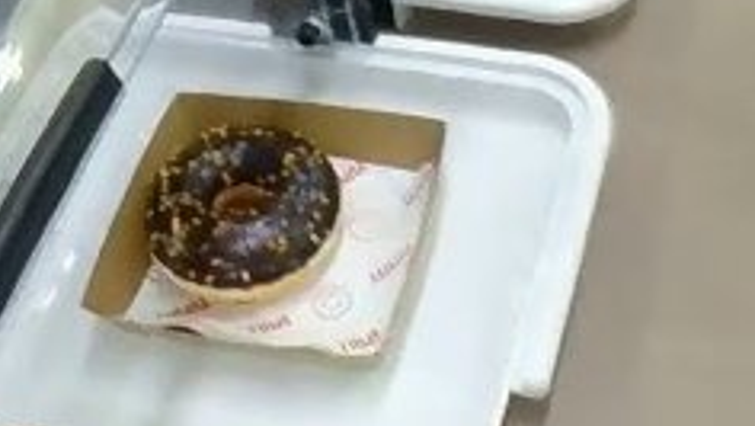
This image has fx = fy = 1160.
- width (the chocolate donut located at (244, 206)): 8.8 centimetres
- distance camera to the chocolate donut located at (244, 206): 53.1 centimetres
